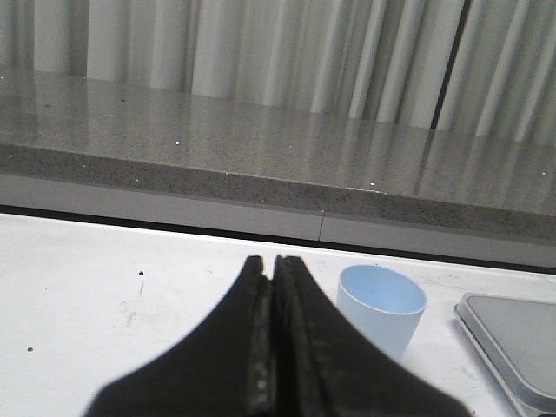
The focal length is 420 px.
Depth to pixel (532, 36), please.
116.2 cm
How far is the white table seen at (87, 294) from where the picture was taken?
43.5 cm
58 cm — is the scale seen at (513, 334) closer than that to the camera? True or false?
true
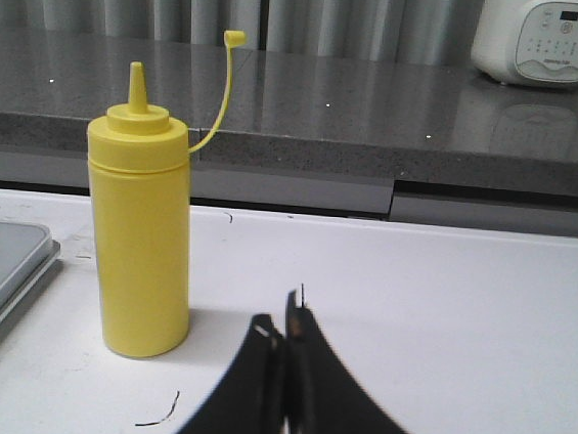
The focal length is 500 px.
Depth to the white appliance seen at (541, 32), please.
85.8 cm
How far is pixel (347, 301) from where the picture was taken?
45.0 cm
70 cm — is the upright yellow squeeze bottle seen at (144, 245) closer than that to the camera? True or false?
true
